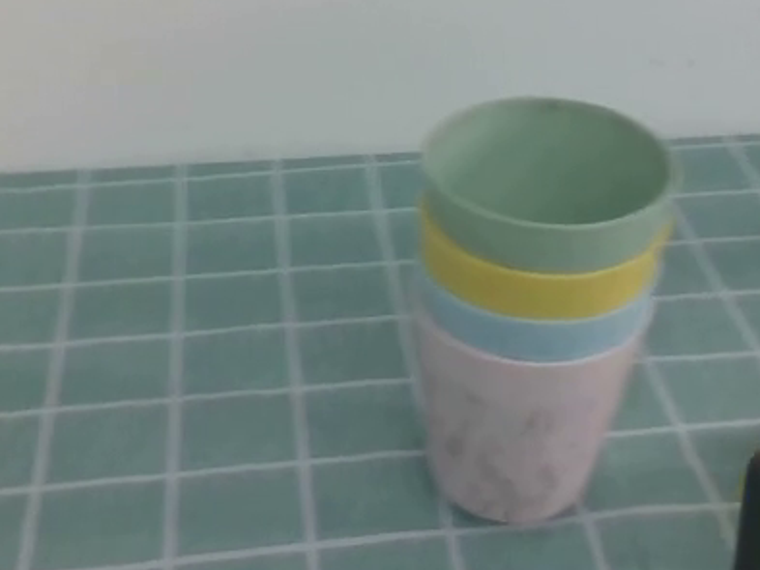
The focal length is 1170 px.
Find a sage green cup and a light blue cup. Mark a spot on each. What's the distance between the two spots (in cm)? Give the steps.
Sage green cup: pixel (540, 184), depth: about 41.2 cm
Light blue cup: pixel (515, 339), depth: about 36.3 cm
Difference across the image: about 5.2 cm
Depth difference = 41.2 - 36.3 = 4.9 cm
Distance = sqrt(difference across the image^2 + depth difference^2) = sqrt(5.2^2 + 4.9^2) = 7.1 cm
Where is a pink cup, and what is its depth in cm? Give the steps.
Location: (515, 427)
Edges: (427, 414), (608, 427)
Size in the image = sqrt((608 - 427)^2 + (427 - 414)^2) = 181 px
Physical size: about 6.2 cm
Depth = focal length * physical size / size in the image = 1170 * 6.2 / 181 = 40.1 cm
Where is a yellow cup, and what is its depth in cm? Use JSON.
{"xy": [548, 296], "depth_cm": 35.1}
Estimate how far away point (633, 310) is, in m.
0.369
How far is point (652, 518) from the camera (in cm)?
43.3
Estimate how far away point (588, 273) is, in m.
0.347
